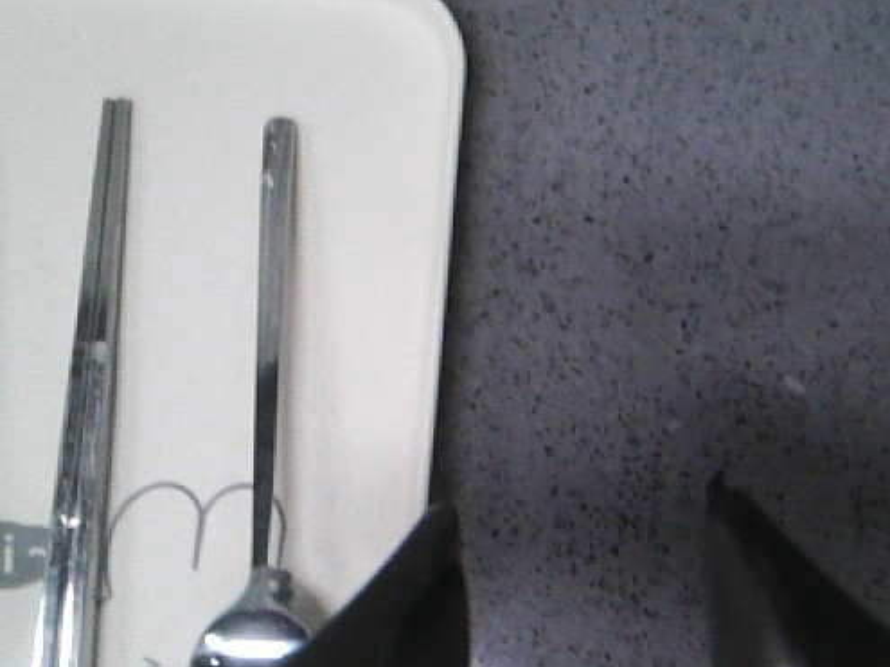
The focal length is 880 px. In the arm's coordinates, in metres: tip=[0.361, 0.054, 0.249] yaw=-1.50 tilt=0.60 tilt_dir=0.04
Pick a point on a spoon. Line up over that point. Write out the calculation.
Spoon: pixel (258, 630)
Spot straight below the gripper: (582, 552)
Gap right in the picture ≈ -0.086 m
Gap up in the picture ≈ -0.018 m
Picture right, in the arm's axes = (cos(yaw), sin(yaw)) = (cos(-1.50), sin(-1.50)) = (0.071, -0.997)
Picture up, in the arm's axes = (-sin(yaw), cos(yaw)) = (0.997, 0.071)
Move = gap right × picture right + gap up × picture up = -0.086 × (0.071, -0.997) + (-0.018) × (0.997, 0.071) = (-0.024, 0.084) m
Goal = tip + move = (0.361, 0.054) + (-0.024, 0.084) = (0.337, 0.138) m
Distance to move = √((-0.024)² + 0.084²) = 0.087 m
Lined up to begin with (within 0.02 m)? 0.087 ≥ 0.02, so no
